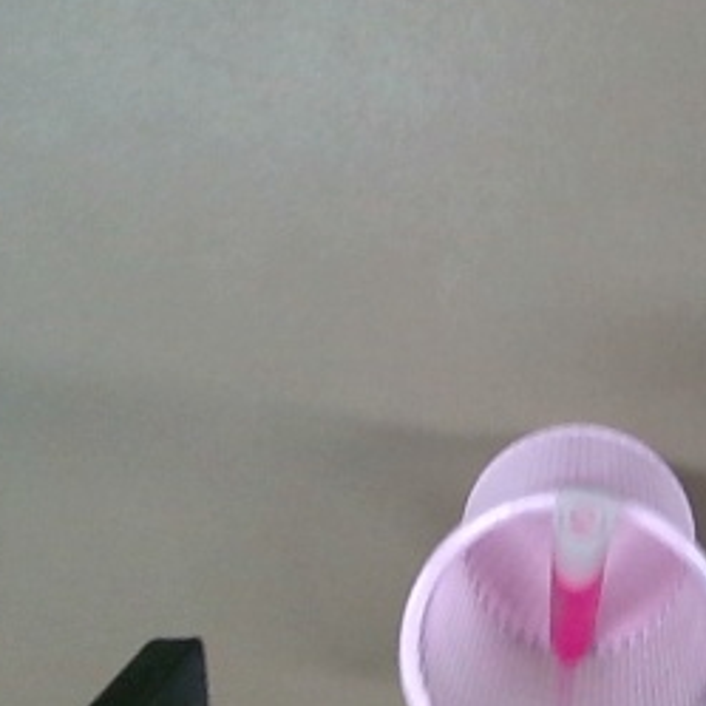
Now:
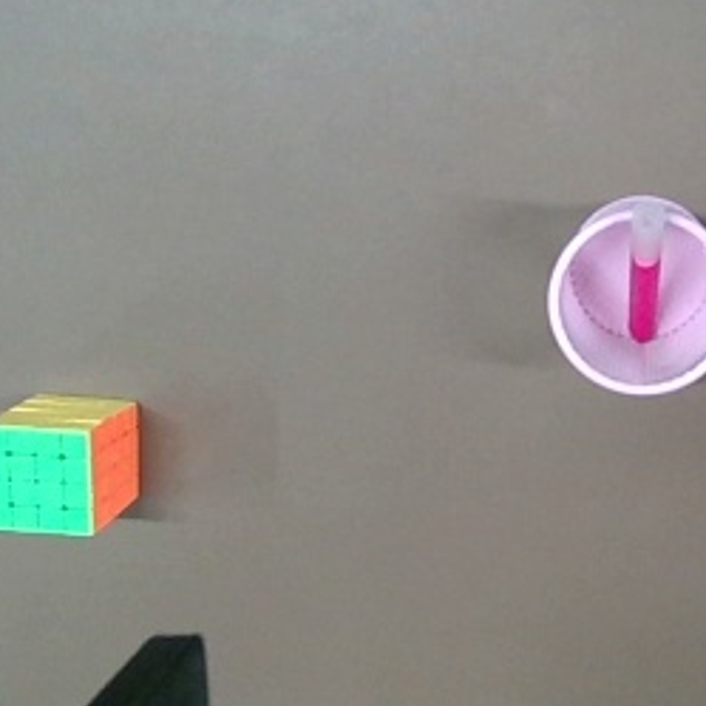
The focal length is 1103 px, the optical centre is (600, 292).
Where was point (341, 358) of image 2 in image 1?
[92, 649]
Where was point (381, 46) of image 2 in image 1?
[183, 166]
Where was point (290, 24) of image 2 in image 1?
[42, 121]
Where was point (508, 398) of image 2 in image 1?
out of view
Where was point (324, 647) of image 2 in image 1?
out of view
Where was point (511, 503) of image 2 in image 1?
out of view
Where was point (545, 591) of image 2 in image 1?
out of view
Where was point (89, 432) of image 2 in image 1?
out of view
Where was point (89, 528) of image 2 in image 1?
out of view
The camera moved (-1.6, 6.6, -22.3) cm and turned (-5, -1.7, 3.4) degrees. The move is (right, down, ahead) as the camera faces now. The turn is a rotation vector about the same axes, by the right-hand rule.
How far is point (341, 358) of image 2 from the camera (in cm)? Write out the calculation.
Same point in image 1: (92, 649)
Lens distortion: small
With the camera's turn undone = (92, 649) rotated by (5, 1.7, -3.4) degrees = (161, 569)
Shift in y = 569 - 358 = 211 px
Pixels from centre = 569 - 292 = 277 px
Depth = (focal length * move down - pixels from centre * move ahead) / shift = (1103 * 6.6 - 277 * (-22.3)) / 211 = (7279.8 - (-6177.1)) / 211 = 13456.9 / 211 = 63.8 cm
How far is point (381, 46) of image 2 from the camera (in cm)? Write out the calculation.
Same point in image 1: (183, 166)
Lens distortion: small
With the camera's turn undone = (183, 166) rotated by (5, 1.7, -3.4) degrees = (205, 93)
Shift in x = 205 - 381 = -176 px
Pixels from centre = 205 - 600 = -395 px
Depth = (focal length * move right - pixels from centre * move ahead) / shift = (1103 * (-1.6) - (-395) * (-22.3)) / (-176) = (-1764.8 - 8808.5) / (-176) = -10573.3 / (-176) = 60.1 cm
